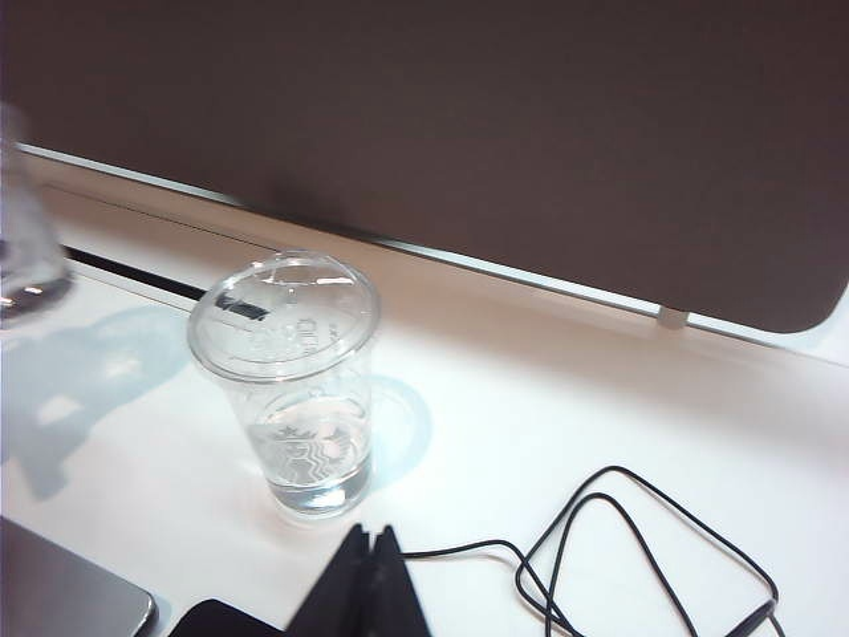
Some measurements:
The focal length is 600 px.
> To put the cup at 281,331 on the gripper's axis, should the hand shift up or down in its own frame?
down
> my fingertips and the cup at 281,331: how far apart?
21.3 cm
